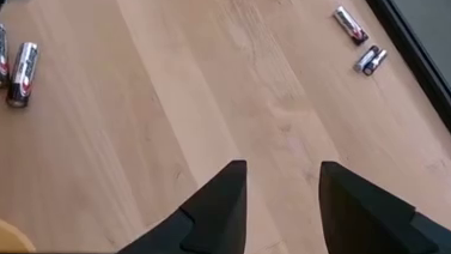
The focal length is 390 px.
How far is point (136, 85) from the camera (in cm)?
32.0
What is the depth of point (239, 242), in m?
0.086
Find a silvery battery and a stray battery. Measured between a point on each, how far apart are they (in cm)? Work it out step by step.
Silvery battery: at (19, 92), depth ~ 27.0 cm
Stray battery: at (348, 24), depth ~ 44.3 cm
Gap in the image plane ~ 28.7 cm
Depth gap = 44.3 - 27.0 = 17.3 cm
Distance = sqrt(gap in the image plane**2 + depth gap**2) = sqrt(28.7**2 + 17.3**2) = 33.5 cm
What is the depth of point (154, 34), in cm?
34.9
